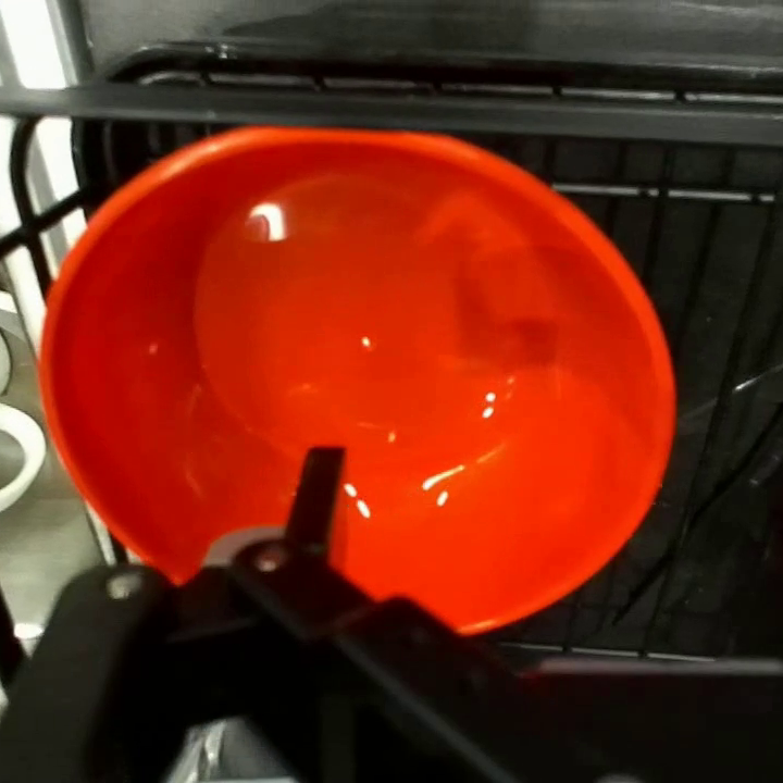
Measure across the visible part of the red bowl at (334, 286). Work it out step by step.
Physical size ~ 13.4 cm
Edges: (48, 312), (674, 423)
Size in the image = sqrt((674 - 48)**2 + (423 - 312)**2) = 636 px
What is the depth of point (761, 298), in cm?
22.9
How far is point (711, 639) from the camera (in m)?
0.306
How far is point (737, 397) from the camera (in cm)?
24.9
